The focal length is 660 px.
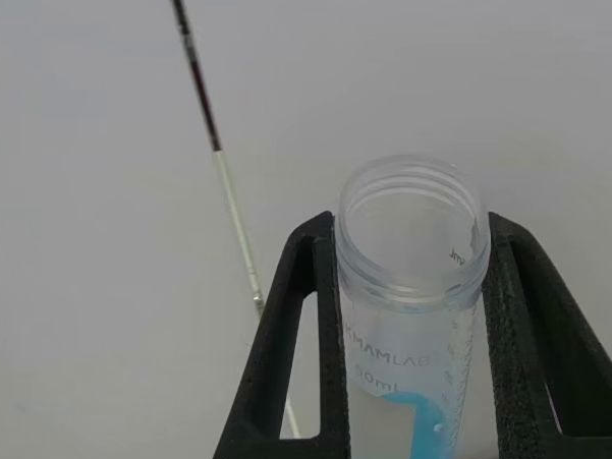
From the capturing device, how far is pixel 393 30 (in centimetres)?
30.6

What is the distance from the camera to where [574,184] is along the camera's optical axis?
0.374 m

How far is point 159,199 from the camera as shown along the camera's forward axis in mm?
316

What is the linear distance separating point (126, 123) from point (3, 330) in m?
0.124

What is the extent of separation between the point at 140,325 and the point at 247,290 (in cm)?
5.8

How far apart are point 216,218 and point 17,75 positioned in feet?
0.346

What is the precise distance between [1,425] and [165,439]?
0.089 meters

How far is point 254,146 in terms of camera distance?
31.7cm

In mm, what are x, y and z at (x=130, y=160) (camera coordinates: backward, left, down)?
(-303, 77, -31)

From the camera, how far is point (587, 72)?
343 millimetres

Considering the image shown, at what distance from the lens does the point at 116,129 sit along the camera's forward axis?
29.5cm

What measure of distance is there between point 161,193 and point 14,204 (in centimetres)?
6.3

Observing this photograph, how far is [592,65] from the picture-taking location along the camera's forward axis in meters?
0.342

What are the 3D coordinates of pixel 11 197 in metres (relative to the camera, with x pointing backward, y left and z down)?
(-0.300, 0.128, -0.013)

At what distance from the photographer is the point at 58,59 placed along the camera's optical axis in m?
0.275

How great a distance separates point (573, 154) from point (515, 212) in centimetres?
4.6

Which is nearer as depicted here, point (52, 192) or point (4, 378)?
point (52, 192)

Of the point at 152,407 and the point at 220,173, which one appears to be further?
the point at 152,407

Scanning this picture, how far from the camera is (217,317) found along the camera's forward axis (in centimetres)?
35.8

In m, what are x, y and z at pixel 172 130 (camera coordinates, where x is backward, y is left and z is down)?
(-0.302, 0.059, -0.044)
